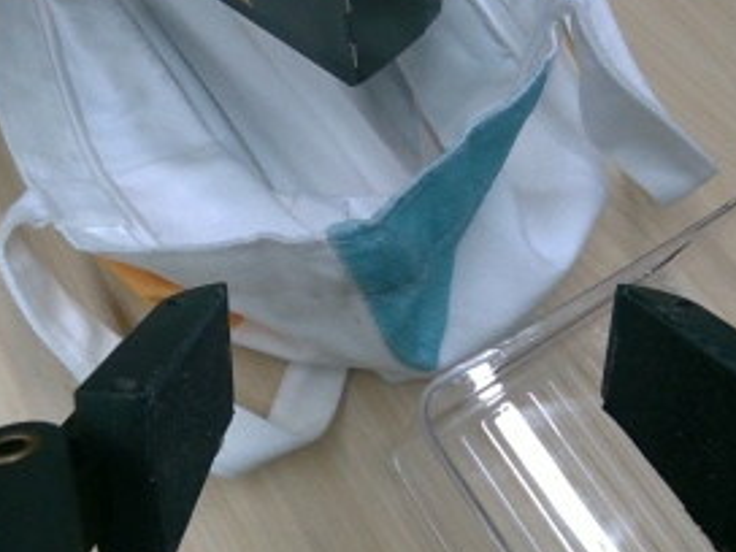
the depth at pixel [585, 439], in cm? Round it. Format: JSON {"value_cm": 23}
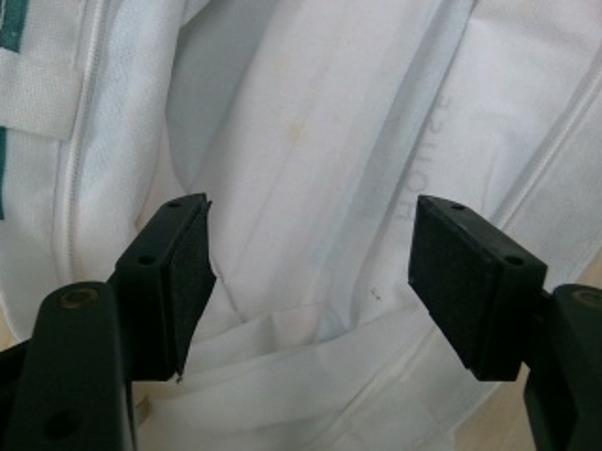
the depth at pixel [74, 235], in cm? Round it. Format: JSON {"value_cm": 15}
